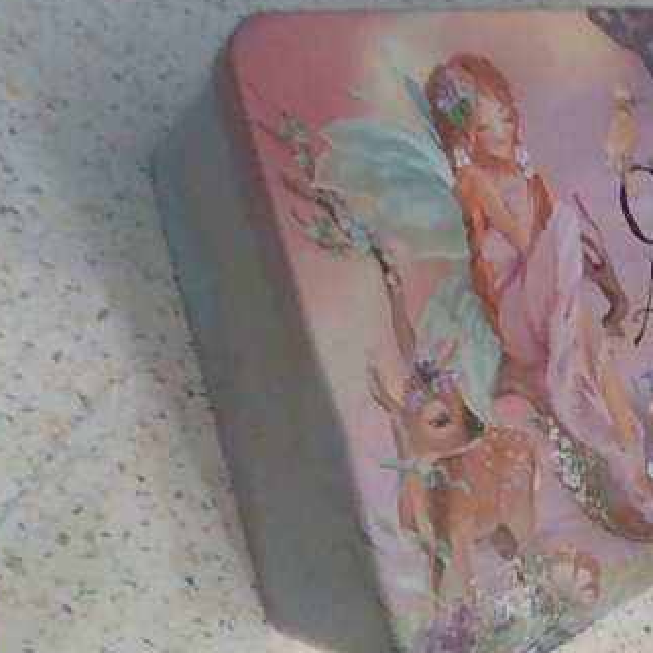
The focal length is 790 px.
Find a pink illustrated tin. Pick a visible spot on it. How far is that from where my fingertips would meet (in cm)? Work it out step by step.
Where the fingertips would meet: at (374, 584), depth ~ 9.3 cm
Pink illustrated tin: at (523, 304), depth ~ 22.3 cm
Ahead = object depth - fingertip depth = 22.3 - 9.3 = 13.0 cm
Right of the fingertips ~ 4.4 cm
Down from the fingertips ~ -3.1 cm
Total distance = sqrt(ahead**2 + right**2 + down**2) = sqrt(13.0**2 + 4.4**2 + (-3.1)**2) = 14.1 cm
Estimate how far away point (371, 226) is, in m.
0.202
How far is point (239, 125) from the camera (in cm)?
19.7
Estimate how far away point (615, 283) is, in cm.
24.4
